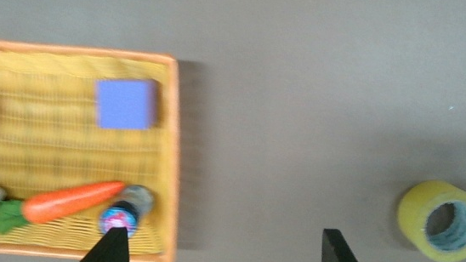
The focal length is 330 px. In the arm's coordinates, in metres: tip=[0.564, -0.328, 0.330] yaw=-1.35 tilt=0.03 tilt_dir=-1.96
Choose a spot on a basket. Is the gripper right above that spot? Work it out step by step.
Basket: at (43, 145)
Going straight down, the gripper lands at: (233, 141)
Gap right in the picture ~ -0.279 m
Gap up in the picture ~ 0.003 m
Picture right, in the arm's axes = (cos(yaw), sin(yaw)) = (cos(-1.35), sin(-1.35)) = (0.219, -0.976)
Picture up, in the arm's axes = (-sin(yaw), cos(yaw)) = (0.976, 0.219)
Move = gap right * picture right + gap up * picture up = -0.279 * (0.219, -0.976) + 0.003 * (0.976, 0.219) = (-0.058, 0.273) m
New position = tip + move = (0.564, -0.328) + (-0.058, 0.273) = (0.506, -0.055) m
Distance to move = sqrt((-0.058)**2 + 0.273**2) = 0.279 m
Lined up (within 0.02 m)? 0.279 >= 0.02, so no
